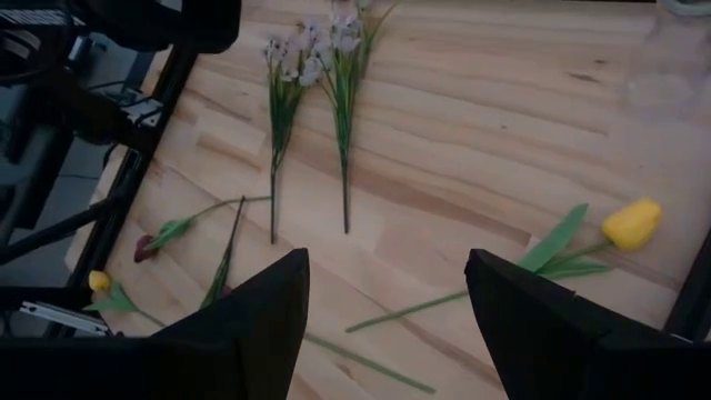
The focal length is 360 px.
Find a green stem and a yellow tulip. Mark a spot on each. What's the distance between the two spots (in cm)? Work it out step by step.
Green stem: at (391, 372), depth ~ 39.5 cm
Yellow tulip: at (630, 226), depth ~ 28.9 cm
Difference in the image plane ~ 24.9 cm
Depth difference = 39.5 - 28.9 = 10.6 cm
Distance = sqrt(difference in the image plane**2 + depth difference**2) = sqrt(24.9**2 + 10.6**2) = 27.1 cm
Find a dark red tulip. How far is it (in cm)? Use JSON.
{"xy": [141, 255], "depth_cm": 65.1}
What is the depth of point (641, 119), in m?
0.32
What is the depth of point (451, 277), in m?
0.38
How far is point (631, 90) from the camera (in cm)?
33.2
